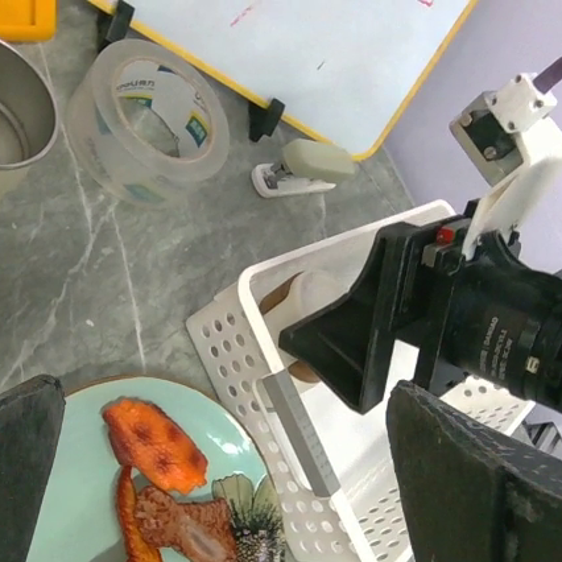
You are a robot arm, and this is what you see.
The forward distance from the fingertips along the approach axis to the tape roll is 24.2 centimeters.
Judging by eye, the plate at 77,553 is 31.7 centimeters from the camera.
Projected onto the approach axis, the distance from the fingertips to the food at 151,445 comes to 7.3 centimeters.
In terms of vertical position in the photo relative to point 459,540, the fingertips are further up.
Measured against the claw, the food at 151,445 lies left.
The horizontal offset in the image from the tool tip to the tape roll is 7.0 centimeters left.
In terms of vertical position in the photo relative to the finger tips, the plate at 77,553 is further down.
